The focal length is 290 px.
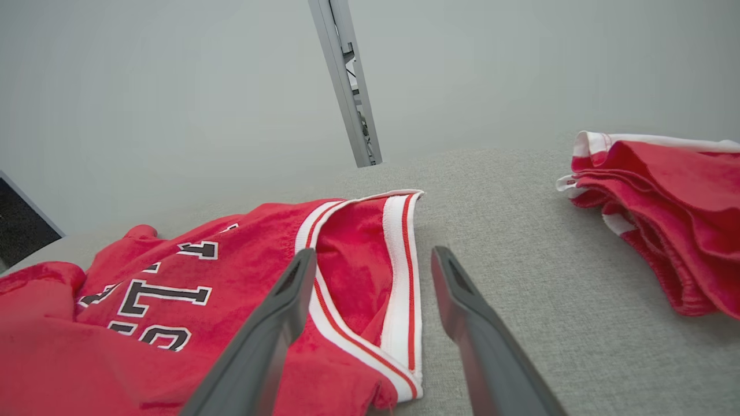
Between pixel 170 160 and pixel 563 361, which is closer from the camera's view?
pixel 563 361

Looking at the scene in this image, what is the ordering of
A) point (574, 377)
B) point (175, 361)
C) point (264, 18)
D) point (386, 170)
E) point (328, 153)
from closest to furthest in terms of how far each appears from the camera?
point (574, 377), point (175, 361), point (386, 170), point (264, 18), point (328, 153)

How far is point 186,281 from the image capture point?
0.669ft

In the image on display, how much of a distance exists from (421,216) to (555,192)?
12.1cm

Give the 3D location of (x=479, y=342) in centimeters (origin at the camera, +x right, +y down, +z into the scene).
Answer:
(2.6, 2.7, 6.8)

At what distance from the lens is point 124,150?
27.73 inches

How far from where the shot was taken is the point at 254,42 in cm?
56.5

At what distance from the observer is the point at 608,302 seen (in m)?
0.159

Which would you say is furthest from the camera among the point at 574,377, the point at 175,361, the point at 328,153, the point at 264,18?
the point at 328,153

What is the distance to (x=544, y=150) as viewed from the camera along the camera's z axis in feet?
1.080

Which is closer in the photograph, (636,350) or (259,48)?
(636,350)

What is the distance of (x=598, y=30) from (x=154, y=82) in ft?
3.010

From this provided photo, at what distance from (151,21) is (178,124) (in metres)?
0.205

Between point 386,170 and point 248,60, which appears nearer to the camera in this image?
point 386,170

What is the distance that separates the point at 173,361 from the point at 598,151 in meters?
0.315

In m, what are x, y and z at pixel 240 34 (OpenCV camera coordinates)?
(-0.256, -0.389, 0.557)

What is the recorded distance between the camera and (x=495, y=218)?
9.42 inches

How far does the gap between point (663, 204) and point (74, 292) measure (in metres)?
0.426

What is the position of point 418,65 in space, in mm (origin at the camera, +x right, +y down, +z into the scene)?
(100, -338, 582)

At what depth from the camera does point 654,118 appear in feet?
1.975

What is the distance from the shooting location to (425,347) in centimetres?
16.1

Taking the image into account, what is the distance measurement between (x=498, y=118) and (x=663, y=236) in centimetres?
56.7

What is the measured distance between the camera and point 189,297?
0.200m
